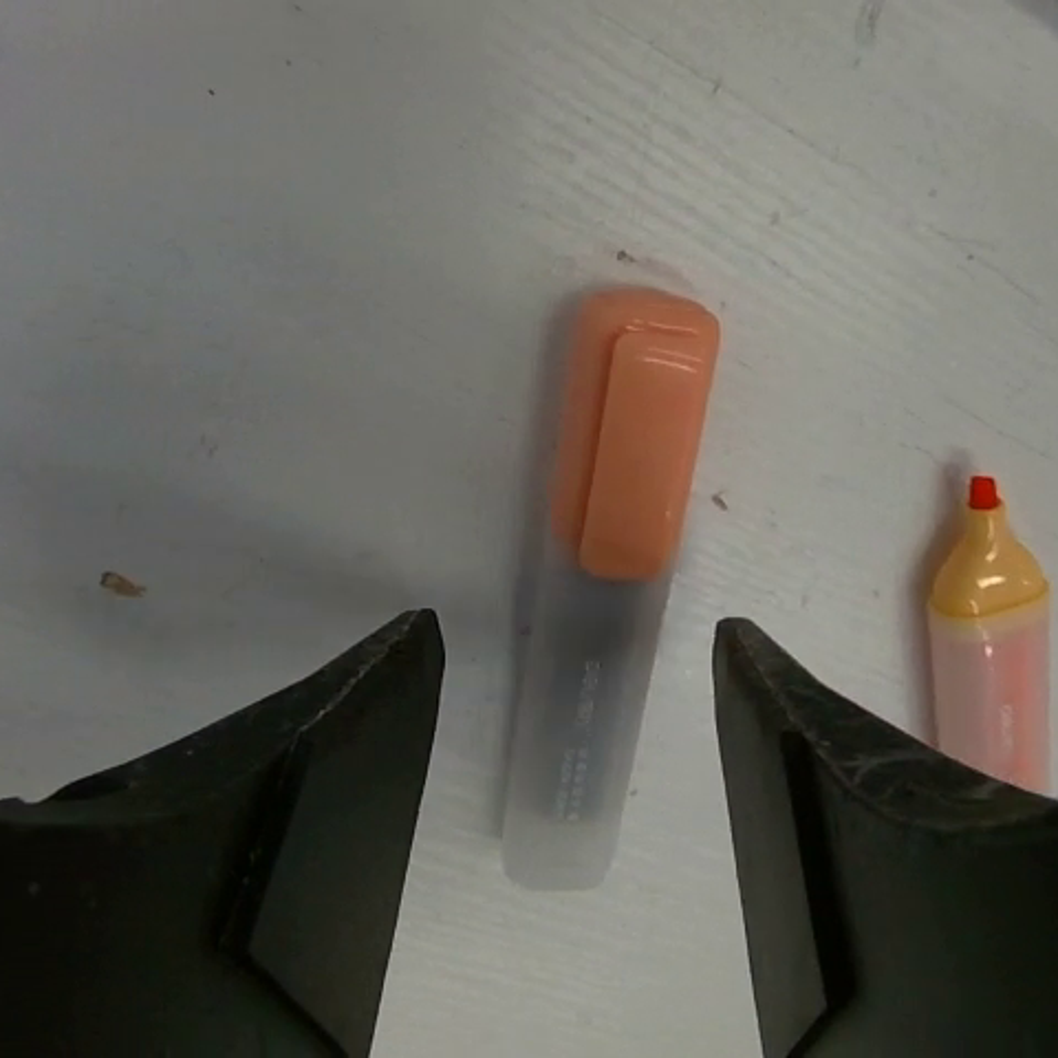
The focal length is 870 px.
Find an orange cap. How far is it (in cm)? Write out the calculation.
Position in the image: (644, 353)
Endpoints: (598, 577), (655, 292)
Span in pixels = sqrt((655 - 598)**2 + (577 - 292)**2) = 291 px
True span ~ 4.6 cm
Depth = focal length * true span / span in pixels = 870 * 4.6 / 291 = 13.8 cm
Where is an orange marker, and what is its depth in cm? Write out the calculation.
Position in the image: (990, 585)
Endpoints: (931, 633), (1048, 633)
Span in pixels = 1048 - 931 = 117 px
True span ~ 2.4 cm
Depth = focal length * true span / span in pixels = 870 * 2.4 / 117 = 17.8 cm
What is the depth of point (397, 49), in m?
0.123
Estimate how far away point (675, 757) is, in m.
0.182
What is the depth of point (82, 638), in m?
0.149
